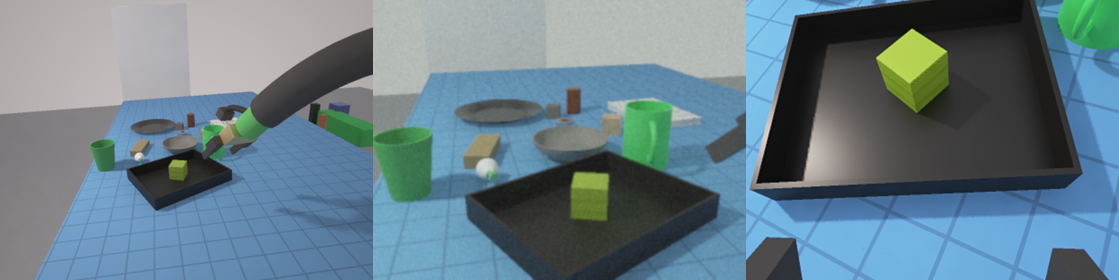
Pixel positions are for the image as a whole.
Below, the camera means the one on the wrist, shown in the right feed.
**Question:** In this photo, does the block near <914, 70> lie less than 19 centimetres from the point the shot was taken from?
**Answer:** no

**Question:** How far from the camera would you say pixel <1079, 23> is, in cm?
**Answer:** 24.9 centimetres

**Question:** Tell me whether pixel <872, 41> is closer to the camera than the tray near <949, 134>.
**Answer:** no

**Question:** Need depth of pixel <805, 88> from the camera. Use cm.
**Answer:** 30.7 centimetres

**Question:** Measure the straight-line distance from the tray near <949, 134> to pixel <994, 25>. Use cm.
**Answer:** 15.0 centimetres

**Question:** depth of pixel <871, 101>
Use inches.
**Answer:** 11.5 inches

